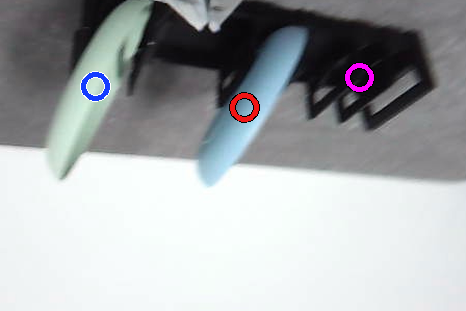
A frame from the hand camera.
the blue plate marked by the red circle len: 18.5 cm
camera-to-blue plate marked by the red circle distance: 41.9 cm
